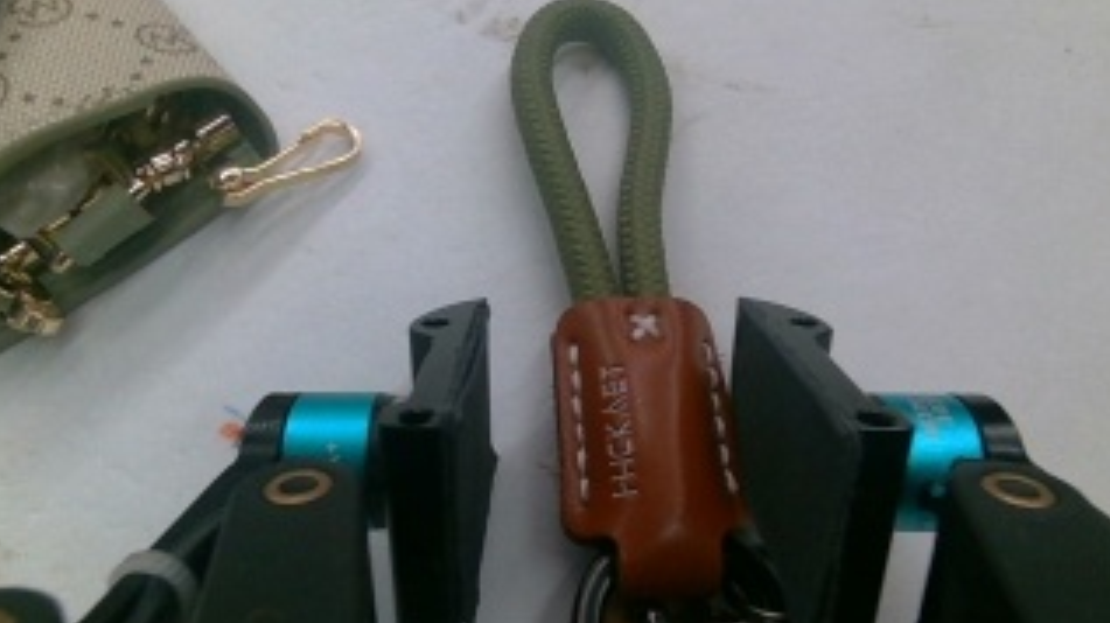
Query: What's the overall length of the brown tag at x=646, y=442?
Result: ~39 mm.
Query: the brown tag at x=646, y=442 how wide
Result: ~22 mm.
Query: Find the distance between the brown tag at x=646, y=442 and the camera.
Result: ~95 mm.
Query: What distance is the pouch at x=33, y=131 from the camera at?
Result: ~104 mm.
